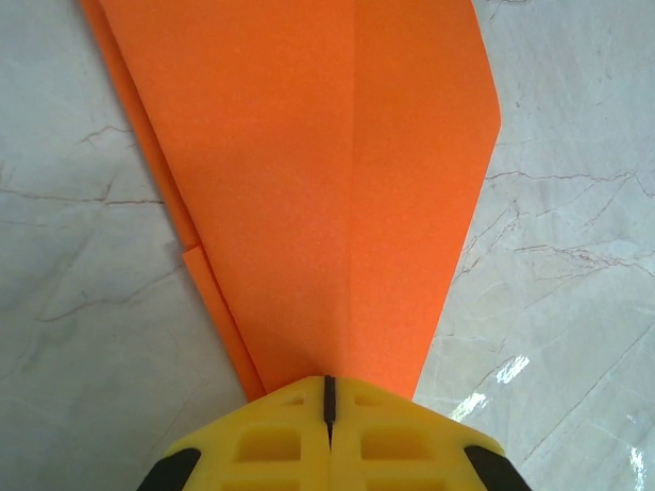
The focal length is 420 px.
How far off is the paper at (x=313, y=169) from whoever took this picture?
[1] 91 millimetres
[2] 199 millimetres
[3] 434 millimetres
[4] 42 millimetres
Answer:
[1] 91 millimetres
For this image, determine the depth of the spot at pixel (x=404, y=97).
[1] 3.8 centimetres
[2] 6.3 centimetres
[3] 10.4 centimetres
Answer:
[3] 10.4 centimetres
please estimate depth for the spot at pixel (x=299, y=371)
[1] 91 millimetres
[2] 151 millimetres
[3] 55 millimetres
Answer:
[1] 91 millimetres
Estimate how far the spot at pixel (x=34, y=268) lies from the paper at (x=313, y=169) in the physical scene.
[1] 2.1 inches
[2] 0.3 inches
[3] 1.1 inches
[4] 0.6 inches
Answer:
[1] 2.1 inches
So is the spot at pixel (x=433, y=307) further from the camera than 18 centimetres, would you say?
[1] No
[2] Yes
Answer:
[1] No
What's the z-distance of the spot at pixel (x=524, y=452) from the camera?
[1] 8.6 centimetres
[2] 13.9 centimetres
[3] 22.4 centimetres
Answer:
[2] 13.9 centimetres
